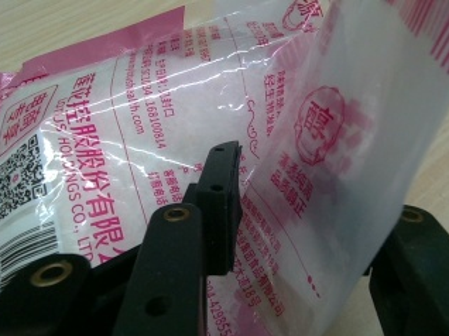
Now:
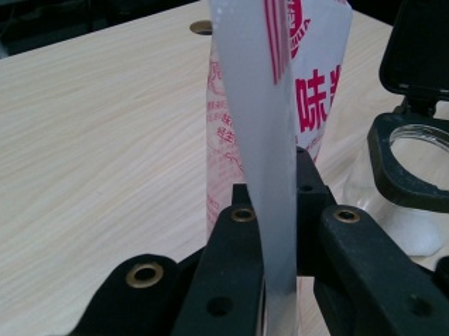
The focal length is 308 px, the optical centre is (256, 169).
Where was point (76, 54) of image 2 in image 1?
out of view
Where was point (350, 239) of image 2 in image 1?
on the gripper
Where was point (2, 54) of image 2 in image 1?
out of view
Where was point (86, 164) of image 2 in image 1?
out of view
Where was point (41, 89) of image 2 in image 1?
out of view
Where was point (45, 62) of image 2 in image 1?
out of view
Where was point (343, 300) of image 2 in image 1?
on the gripper
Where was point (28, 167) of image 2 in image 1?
out of view
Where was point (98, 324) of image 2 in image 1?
on the gripper
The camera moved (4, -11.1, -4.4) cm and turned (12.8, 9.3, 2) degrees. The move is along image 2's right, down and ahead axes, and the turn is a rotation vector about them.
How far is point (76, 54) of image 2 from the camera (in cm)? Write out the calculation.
In image 1: out of view, so can't triangulate
Estimated depth ≈ 39.0 cm
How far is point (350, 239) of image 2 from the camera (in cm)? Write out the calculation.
In image 1: it moves with the camera, so can't triangulate
Estimated depth ≈ 6.7 cm
